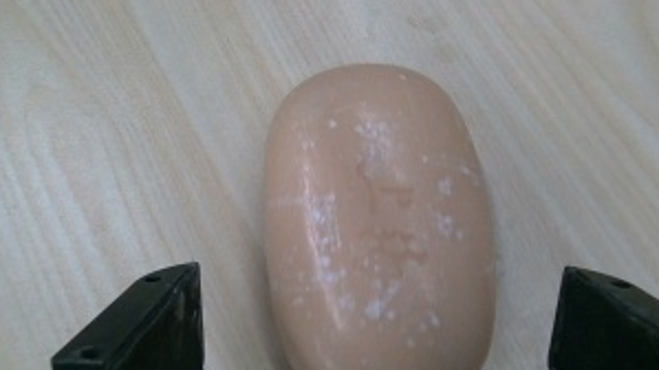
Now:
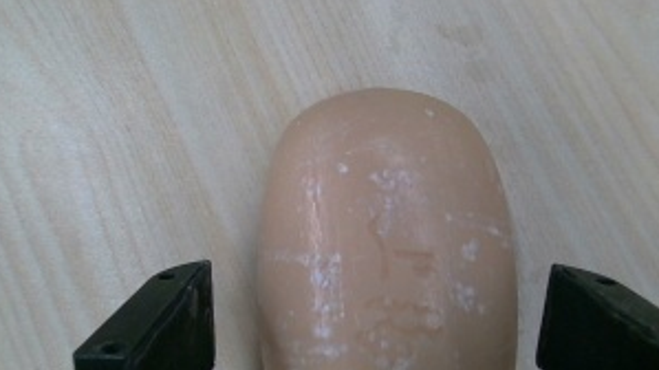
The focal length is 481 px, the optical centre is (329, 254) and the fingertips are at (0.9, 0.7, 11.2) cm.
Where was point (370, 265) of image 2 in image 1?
[361, 201]
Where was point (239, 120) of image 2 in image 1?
[240, 104]
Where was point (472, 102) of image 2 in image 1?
[441, 77]
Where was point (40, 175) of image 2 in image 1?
[68, 159]
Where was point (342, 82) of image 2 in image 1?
[327, 67]
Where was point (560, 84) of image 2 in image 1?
[517, 60]
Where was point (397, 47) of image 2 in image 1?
[373, 37]
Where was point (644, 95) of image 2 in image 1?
[590, 65]
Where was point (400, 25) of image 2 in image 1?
[374, 19]
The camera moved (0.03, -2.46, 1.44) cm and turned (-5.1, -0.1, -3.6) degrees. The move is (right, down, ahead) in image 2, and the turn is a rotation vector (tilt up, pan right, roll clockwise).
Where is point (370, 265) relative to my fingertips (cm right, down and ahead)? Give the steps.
In image 1: (361, 201)
Lens distortion: small
Without the rotation = (361, 201) rotated by (5.1, 0.1, 3.6) degrees = (367, 159)
Shift in y = 159 − 265 = -106 px
Pixels from centre = 159 − 254 = -95 px
Depth = (focal length × move down − pixels from centre × move ahead) / shift = (481 × (-2.46) − (-95) × 1.44) / (-106) = (-1183.26 − (-136.8)) / (-106) = -1046.46 / (-106) = 9.9 cm
Right of the camera = (x − centre x) × depth / focal length = (370 − 329) × 9.9 / 481 = 0.8 cm
Down from the camera = (y − centre y) × depth / focal length = (265 − 254) × 9.9 / 481 = 0.2 cm
Offset = (right, down, depth) − fingertips = (0.8, 0.2, 9.9) − (0.9, 0.7, 11.2) = (-0.1, -0.5, -1.3) cm
Between the fingers? yes
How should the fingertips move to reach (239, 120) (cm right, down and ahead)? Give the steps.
In image 1: (240, 104)
Lens distortion: small
Without the rotation = (240, 104) rotated by (5.1, 0.1, 3.6) degrees = (249, 50)
Shift in y = 50 − 120 = -70 px
Pixels from centre = 50 − 254 = -204 px
Depth = (focal length × move down − pixels from centre × move ahead) / shift = (481 × (-2.46) − (-204) × 1.44) / (-70) = (-1183.26 − (-293.76)) / (-70) = -889.5 / (-70) = 12.7 cm
Right of the camera = (x − centre x) × depth / focal length = (239 − 329) × 12.7 / 481 = -2.4 cm
Down from the camera = (y − centre y) × depth / focal length = (120 − 254) × 12.7 / 481 = -3.5 cm
Offset = (right, down, depth) − fingertips = (-2.4, -3.5, 12.7) − (0.9, 0.7, 11.2) = (-3.3, -4.2, 1.5) cm
Between the fingers? no
